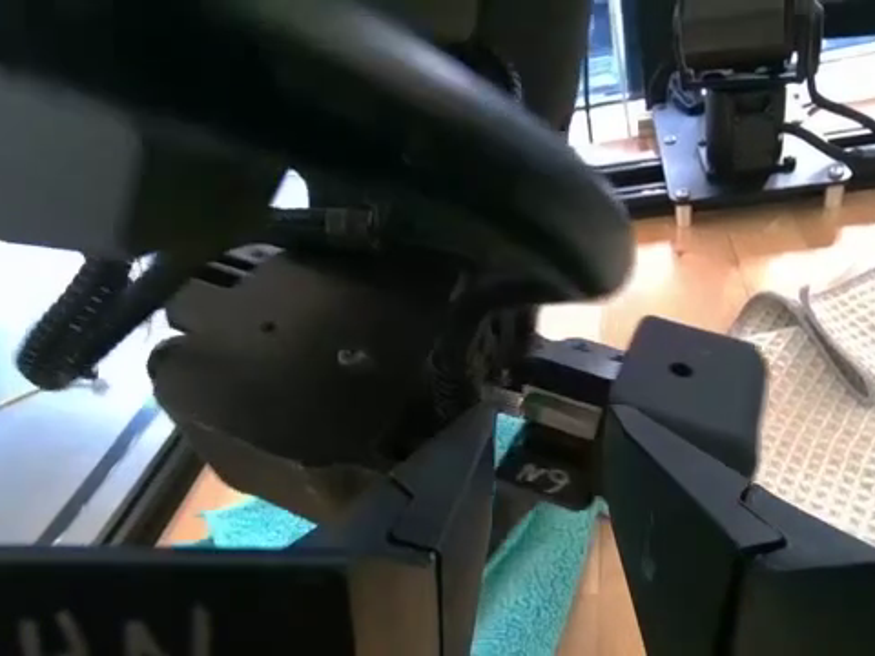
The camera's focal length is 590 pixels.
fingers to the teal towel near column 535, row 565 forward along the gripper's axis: 11.1 cm.
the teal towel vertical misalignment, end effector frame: Down 12.8 cm.
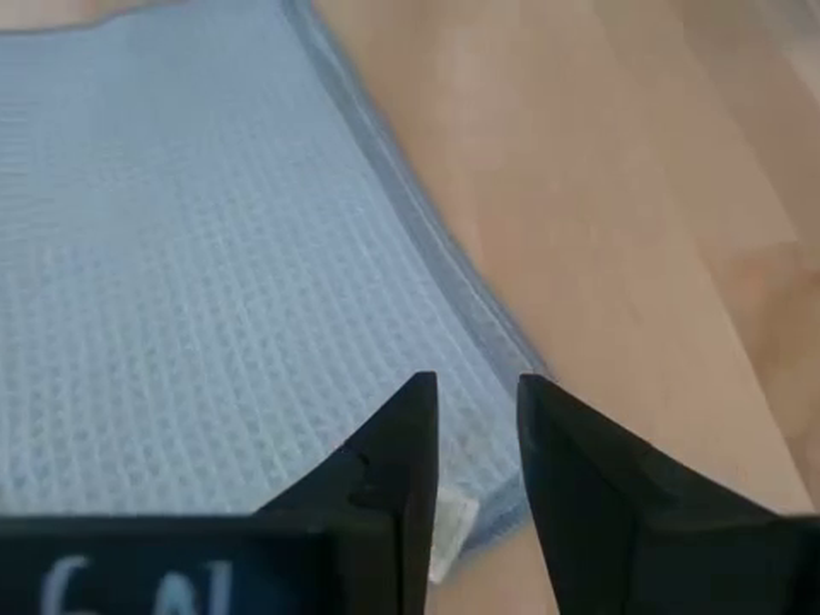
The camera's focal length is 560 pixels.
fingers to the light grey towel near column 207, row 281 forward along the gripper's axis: 12.5 cm.
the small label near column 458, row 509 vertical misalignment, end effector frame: Down 6.9 cm.
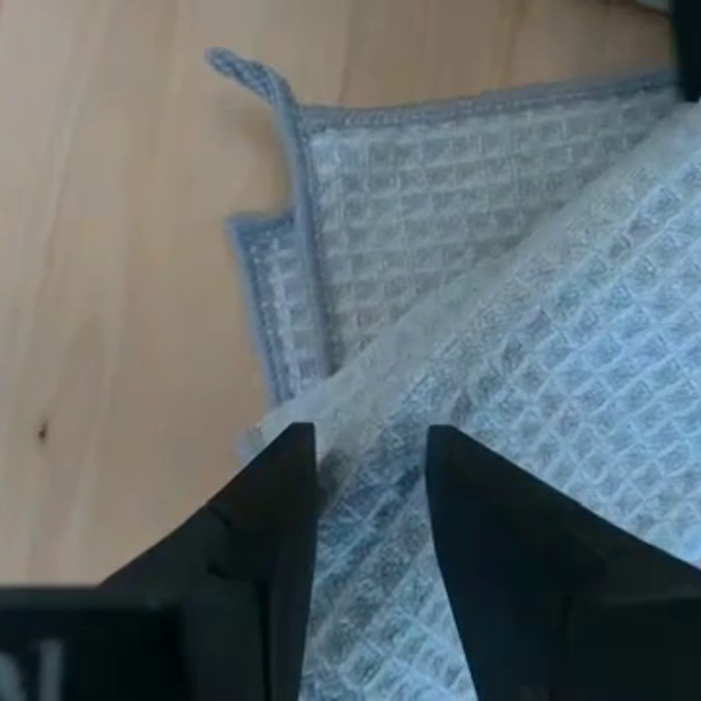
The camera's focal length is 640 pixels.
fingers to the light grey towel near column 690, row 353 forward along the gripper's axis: 2.8 cm.
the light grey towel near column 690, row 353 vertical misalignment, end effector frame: Up 0.9 cm.
